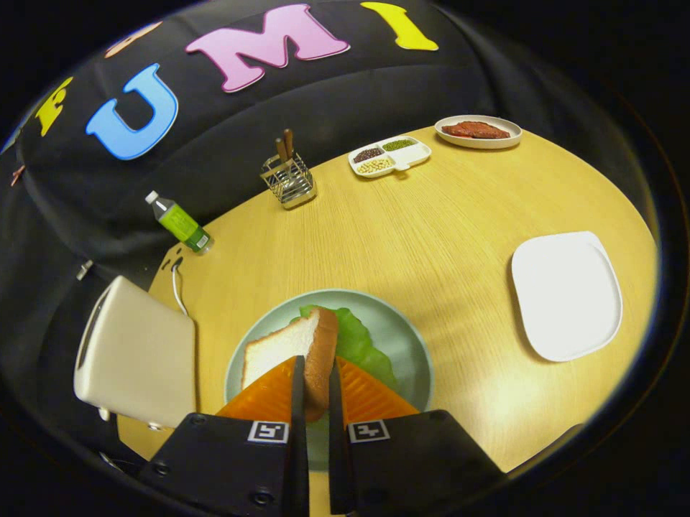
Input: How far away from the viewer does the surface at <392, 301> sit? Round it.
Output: About 9 in from the camera.
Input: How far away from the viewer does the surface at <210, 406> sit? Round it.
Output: About 8 in from the camera.
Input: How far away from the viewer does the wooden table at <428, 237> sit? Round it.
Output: About 11 in from the camera.
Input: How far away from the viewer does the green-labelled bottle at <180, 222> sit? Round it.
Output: About 17 in from the camera.
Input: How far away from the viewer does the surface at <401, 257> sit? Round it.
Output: About 10 in from the camera.
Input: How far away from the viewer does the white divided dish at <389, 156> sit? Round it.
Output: About 15 in from the camera.
